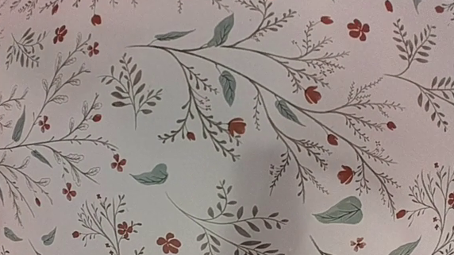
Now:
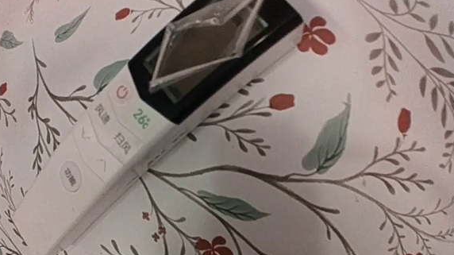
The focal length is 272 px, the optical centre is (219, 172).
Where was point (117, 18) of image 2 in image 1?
[74, 237]
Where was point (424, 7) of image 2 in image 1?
[232, 205]
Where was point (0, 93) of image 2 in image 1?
out of view
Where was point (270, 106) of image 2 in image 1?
out of view
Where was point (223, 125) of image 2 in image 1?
out of view
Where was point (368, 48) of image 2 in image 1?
[199, 244]
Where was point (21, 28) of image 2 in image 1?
[16, 229]
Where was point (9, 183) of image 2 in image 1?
out of view
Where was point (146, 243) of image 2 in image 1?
out of view
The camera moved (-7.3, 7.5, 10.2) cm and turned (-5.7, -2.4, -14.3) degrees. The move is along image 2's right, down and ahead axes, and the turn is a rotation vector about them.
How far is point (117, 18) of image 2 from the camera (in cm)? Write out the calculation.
Same point in image 1: (74, 237)
Lens distortion: too large to triangulate
Estimated depth: about 10.6 cm
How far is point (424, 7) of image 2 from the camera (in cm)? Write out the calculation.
Same point in image 1: (232, 205)
Lens distortion: too large to triangulate
Estimated depth: about 7.6 cm
